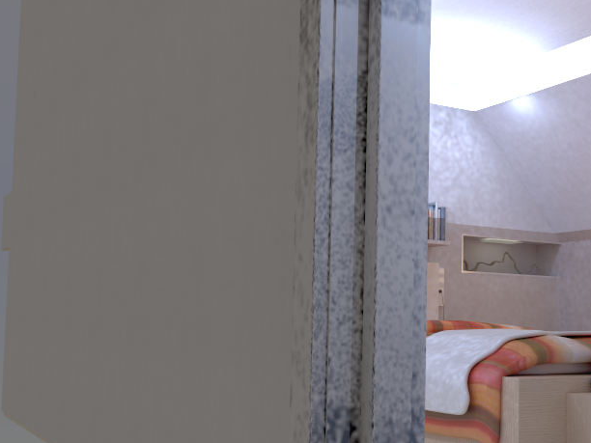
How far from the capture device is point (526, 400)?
9.09 ft

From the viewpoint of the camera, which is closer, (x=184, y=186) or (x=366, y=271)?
(x=366, y=271)

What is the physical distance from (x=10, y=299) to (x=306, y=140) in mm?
3933

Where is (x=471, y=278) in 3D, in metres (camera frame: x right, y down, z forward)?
(1.35, 0.44, 6.48)

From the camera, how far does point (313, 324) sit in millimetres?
1276

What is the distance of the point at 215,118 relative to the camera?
220 cm

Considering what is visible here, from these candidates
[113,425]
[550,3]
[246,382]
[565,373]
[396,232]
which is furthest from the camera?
[550,3]

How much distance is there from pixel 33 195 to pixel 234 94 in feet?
8.62

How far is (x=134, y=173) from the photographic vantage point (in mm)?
2826

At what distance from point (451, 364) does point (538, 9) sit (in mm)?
2738

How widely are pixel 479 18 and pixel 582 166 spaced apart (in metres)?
1.63

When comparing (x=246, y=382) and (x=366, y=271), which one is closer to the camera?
(x=366, y=271)

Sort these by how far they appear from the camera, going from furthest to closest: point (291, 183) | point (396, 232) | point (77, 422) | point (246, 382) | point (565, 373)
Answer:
point (77, 422), point (565, 373), point (246, 382), point (291, 183), point (396, 232)

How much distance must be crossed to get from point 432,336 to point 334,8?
7.38ft

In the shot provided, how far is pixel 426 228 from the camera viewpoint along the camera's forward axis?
1354 mm

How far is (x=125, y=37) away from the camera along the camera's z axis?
10.00 ft

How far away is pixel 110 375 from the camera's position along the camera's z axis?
9.58 feet

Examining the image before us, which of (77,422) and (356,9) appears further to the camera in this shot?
(77,422)

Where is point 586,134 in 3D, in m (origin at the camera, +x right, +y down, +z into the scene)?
(2.05, -0.62, 5.93)

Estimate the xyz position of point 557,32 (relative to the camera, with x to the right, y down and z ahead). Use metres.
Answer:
(1.64, -1.19, 5.33)

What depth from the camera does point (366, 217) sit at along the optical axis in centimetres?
133

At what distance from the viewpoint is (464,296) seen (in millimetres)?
6437

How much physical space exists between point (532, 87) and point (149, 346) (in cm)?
426
